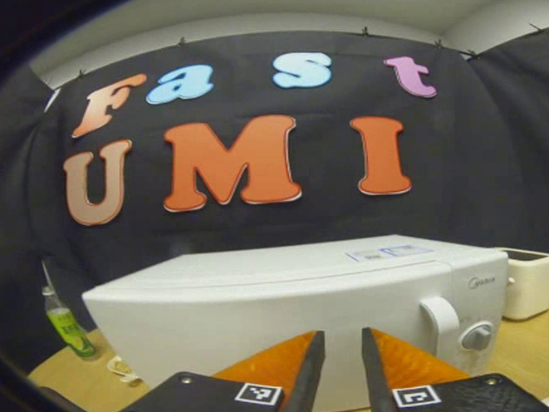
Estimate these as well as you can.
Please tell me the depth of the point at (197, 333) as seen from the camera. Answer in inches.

7.9in.

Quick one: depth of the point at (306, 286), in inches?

Roughly 8.1in from the viewpoint.

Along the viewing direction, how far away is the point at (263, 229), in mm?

779mm, roughly.

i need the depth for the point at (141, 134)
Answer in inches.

31.7in or so.

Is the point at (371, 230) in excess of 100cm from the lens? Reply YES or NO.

NO

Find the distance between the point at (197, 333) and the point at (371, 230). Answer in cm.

Somewhere around 70.9cm.

